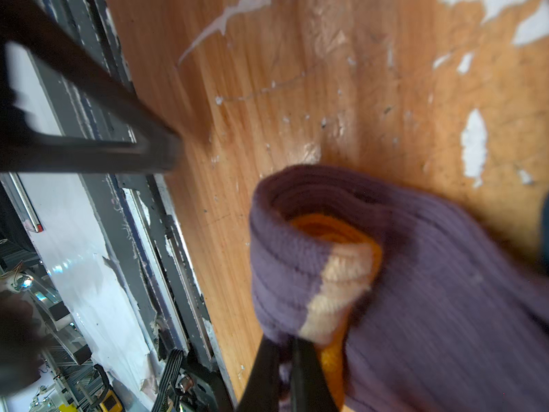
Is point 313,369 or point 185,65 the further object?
point 185,65

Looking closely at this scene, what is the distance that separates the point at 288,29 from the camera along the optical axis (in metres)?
0.069

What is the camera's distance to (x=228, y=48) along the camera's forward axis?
83 mm

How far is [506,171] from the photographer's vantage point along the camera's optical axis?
51mm

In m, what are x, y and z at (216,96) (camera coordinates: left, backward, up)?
(0.023, -0.093, 0.041)

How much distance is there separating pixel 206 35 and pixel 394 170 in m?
0.081

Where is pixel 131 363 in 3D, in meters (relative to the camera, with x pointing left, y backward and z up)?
(0.192, -0.329, -0.199)

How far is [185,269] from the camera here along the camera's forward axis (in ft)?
0.535

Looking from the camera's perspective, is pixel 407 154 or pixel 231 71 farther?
pixel 231 71

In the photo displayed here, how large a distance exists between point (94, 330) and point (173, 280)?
13.83 inches

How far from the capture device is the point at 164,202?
0.491 feet

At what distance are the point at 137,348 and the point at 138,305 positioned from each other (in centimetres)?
9.5

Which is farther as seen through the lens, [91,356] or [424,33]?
[91,356]

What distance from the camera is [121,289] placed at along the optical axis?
246 mm

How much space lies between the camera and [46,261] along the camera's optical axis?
0.446m

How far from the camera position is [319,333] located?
0.231ft

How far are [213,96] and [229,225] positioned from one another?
54 mm
